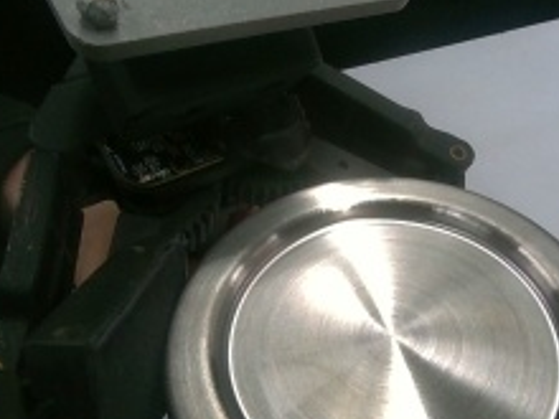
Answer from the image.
Let me know whether the spot at (107,19) is farther from the camera than 0.1 m. -> no
Which would the camera see as farther away: the spot at (354,316) or the spot at (557,90)? -> Farther: the spot at (557,90)
What depth would a depth sensor at the camera report for the spot at (402,374)? Report lengths in m. -> It's about 0.074 m away.
Taking depth into account, what's the distance between the spot at (354,316) and the spot at (339,212)? Report lengths in m. -> That's roughly 0.018 m.
which is nearer, the spot at (293,399) or the spot at (555,92) -> The spot at (293,399).
Roughly how far is the spot at (293,399) from the spot at (555,92) in the actual scene? Report lengths in m. -> I'd say 0.412 m.
the camera and the spot at (339,212) less than 0.04 m apart? -> no
